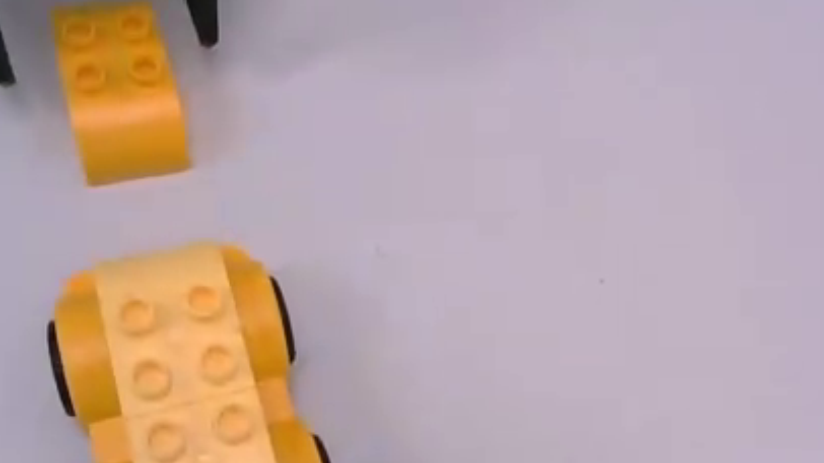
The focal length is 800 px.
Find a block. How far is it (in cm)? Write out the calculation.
Location: (112, 61)
Endpoints: (102, 5), (140, 176)
Apparent size = sqrt((140 - 102)**2 + (176 - 5)**2) = 175 px
Real size ~ 5.3 cm
Distance = focal length * real size / apparent size = 800 * 5.3 / 175 = 24.2 cm
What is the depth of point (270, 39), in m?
0.28
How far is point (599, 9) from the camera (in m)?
0.33
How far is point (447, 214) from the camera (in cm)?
27.5
